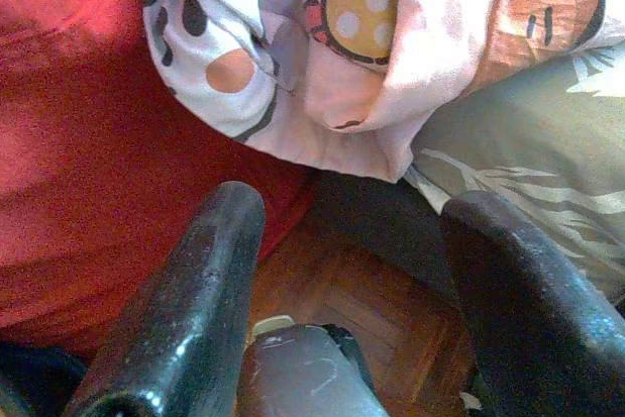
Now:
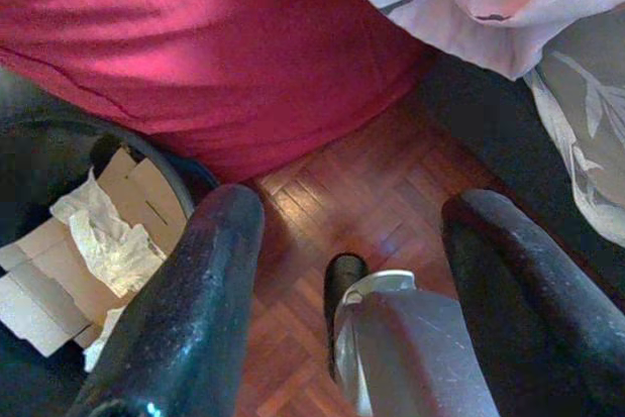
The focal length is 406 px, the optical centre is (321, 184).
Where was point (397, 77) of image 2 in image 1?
[288, 202]
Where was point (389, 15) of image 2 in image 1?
[247, 142]
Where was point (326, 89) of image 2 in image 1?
hidden
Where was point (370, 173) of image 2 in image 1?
[285, 308]
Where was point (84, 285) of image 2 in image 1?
out of view
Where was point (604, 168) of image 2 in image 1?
hidden
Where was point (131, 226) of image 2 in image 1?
out of view
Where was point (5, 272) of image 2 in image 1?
out of view
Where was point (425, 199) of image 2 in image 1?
[351, 322]
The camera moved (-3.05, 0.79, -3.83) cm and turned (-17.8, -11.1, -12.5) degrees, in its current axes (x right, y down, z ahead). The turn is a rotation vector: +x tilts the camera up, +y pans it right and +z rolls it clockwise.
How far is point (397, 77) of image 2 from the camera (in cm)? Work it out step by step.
Same point in image 1: (288, 202)
Lens distortion: small
Without the rotation = (288, 202) rotated by (17.8, 11.1, 12.5) degrees = (378, 75)
Shift in x = 378 − 397 = -19 px
Pixels from centre = 378 − 321 = 57 px
Depth = (focal length × move right − pixels from centre × move ahead) ÷ shift = (406 × (-3.05) − 57 × (-3.83)) ÷ (-19) = (-1238.3 − (-218.31)) ÷ (-19) = -1019.99 ÷ (-19) = 53.7 cm
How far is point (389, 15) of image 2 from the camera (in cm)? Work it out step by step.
Same point in image 1: (247, 142)
Lens distortion: small
Without the rotation = (247, 142) rotated by (17.8, 11.1, 12.5) degrees = (350, 0)
Shift in x = 350 − 389 = -39 px
Pixels from centre = 350 − 321 = 29 px
Depth = (focal length × move right − pixels from centre × move ahead) ÷ shift = (406 × (-3.05) − 29 × (-3.83)) ÷ (-39) = (-1238.3 − (-111.07)) ÷ (-39) = -1127.23 ÷ (-39) = 28.9 cm
